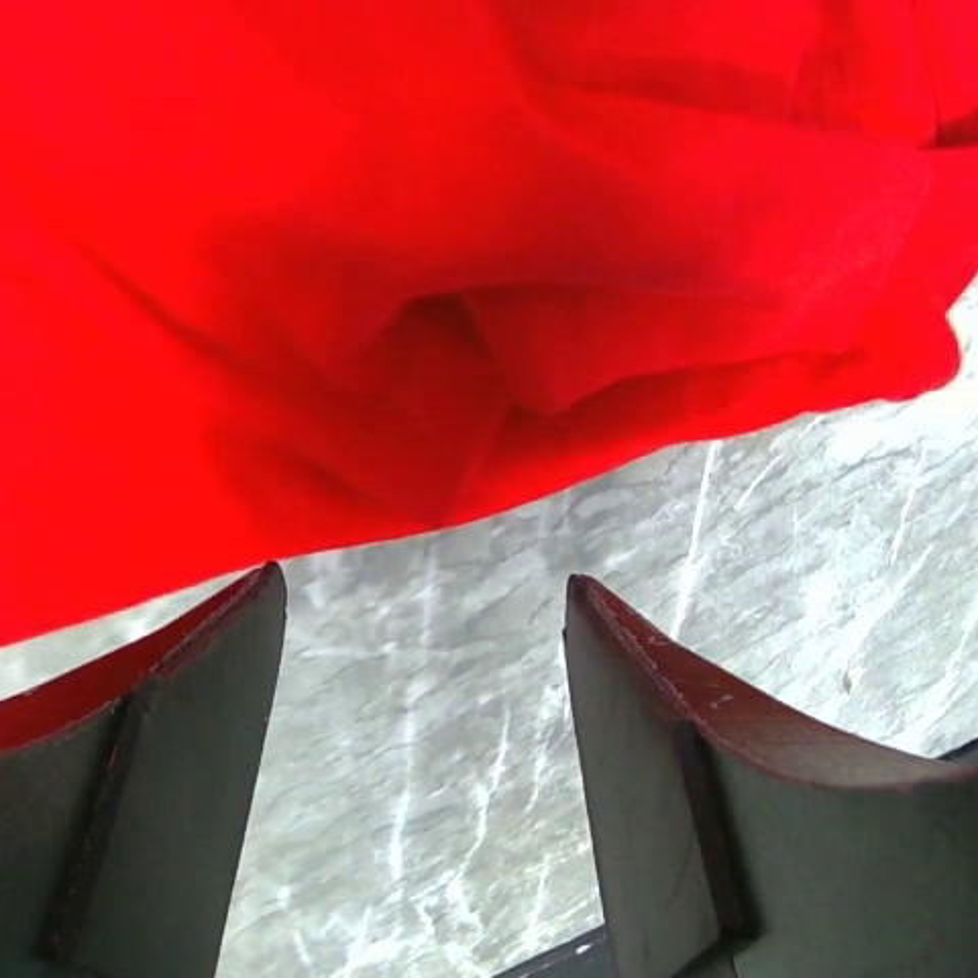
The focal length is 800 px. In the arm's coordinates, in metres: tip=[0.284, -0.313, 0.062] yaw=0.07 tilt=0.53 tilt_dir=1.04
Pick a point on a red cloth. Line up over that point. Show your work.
Red cloth: at (192, 290)
Going straight down, the gripper lands at: (384, 517)
Offset right in the image ≈ -0.033 m
Offset up in the image ≈ 0.051 m
Image right, in the arm's axes = (cos(yaw), sin(yaw)) = (cos(0.07), sin(0.07)) = (0.998, 0.070)
Image up, in the arm's axes = (-sin(yaw), cos(yaw)) = (-0.070, 0.998)
Move = offset right * image right + offset up * image up = -0.033 * (0.998, 0.070) + 0.051 * (-0.070, 0.998) = (-0.037, 0.049) m
Goal = tip + move = (0.284, -0.313) + (-0.037, 0.049) = (0.247, -0.264) m
Distance to move = sqrt((-0.037)^2 + 0.049^2) = 0.061 m
Already lined up (within 0.02 m)? 0.061 >= 0.02, so no
